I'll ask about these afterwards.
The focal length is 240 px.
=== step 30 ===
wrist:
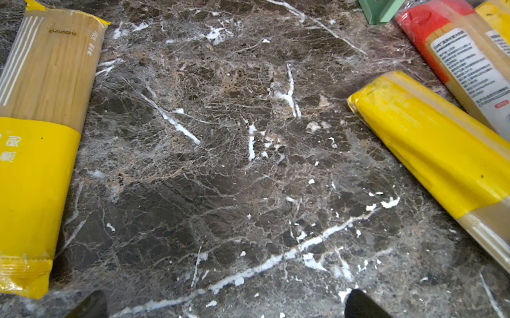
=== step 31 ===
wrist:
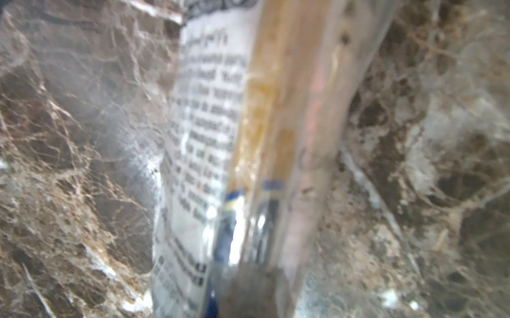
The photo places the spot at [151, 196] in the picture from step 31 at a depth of 99 mm.
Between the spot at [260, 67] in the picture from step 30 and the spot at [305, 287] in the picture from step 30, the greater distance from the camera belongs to the spot at [260, 67] in the picture from step 30.
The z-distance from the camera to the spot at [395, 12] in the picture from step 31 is 87 mm.
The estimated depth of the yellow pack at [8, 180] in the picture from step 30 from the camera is 167 mm.
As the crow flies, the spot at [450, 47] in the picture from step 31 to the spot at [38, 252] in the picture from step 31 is 186 mm.
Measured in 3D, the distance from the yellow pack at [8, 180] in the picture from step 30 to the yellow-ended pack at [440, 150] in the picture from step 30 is 373 mm.
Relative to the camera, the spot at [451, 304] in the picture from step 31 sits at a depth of 113 mm.
